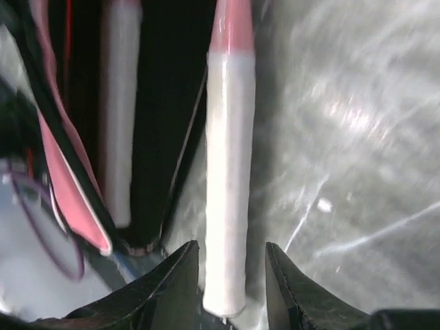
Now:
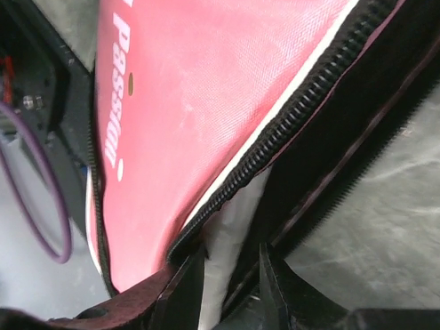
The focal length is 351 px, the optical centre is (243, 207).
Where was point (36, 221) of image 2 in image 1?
[56, 259]
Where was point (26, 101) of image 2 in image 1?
[43, 177]
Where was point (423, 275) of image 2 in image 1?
[255, 256]
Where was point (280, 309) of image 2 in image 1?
on the gripper
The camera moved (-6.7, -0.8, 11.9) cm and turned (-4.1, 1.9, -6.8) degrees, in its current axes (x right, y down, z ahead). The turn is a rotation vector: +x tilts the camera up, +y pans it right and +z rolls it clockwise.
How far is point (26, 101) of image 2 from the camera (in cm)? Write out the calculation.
In image 1: (43, 177)
Lens distortion: small
Without the rotation = (43, 177) rotated by (4.1, -1.9, 6.8) degrees = (32, 126)
Parallax in y = 126 − 101 = 25 px
Pixels from centre = 126 − 207 = -81 px
Depth = (focal length × move down − pixels from centre × move ahead) / parallax = (351 × (-0.8) − (-81) × 11.9) / 25 = (-280.8 − (-963.9)) / 25 = 683.1 / 25 = 27.3 cm
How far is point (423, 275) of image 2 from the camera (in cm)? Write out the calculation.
In image 1: (255, 256)
Lens distortion: small
Without the rotation = (255, 256) rotated by (4.1, -1.9, 6.8) degrees = (239, 231)
Parallax in x = 239 − 423 = -184 px
Pixels from centre = 239 − 243 = -4 px
Depth = (focal length × move right − pixels from centre × move ahead) / parallax = (351 × (-6.7) − (-4) × 11.9) / (-184) = (-2351.7 − (-47.6)) / (-184) = -2304.1 / (-184) = 12.5 cm
